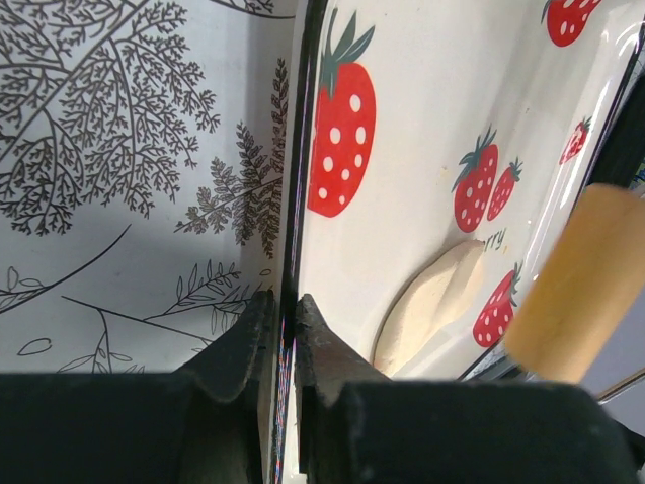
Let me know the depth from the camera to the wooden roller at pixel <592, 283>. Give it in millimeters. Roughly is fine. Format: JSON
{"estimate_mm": 211}

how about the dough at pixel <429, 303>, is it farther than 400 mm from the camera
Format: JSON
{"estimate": false}

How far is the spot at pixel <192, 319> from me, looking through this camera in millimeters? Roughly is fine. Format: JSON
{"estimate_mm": 130}

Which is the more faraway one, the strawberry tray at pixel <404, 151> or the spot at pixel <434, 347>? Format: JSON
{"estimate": "spot at pixel <434, 347>"}

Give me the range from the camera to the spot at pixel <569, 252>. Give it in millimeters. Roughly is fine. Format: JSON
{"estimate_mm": 217}

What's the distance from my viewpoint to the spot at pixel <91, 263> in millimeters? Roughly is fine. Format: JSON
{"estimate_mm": 99}

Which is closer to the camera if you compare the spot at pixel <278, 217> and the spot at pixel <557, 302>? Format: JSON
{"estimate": "spot at pixel <278, 217>"}

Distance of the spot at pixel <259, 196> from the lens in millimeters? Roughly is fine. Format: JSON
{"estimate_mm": 132}

